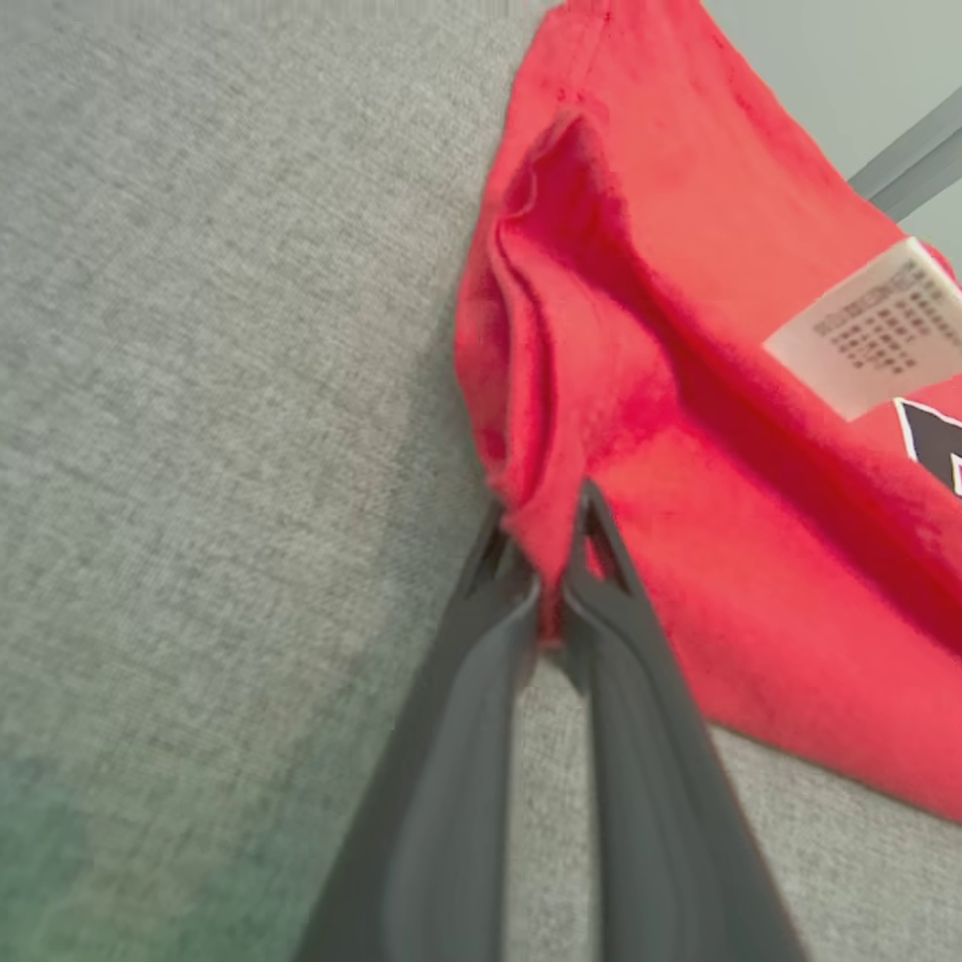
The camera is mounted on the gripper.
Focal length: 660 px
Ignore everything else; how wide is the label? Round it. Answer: 0.03 m.
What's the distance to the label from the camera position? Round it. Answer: 0.12 m.
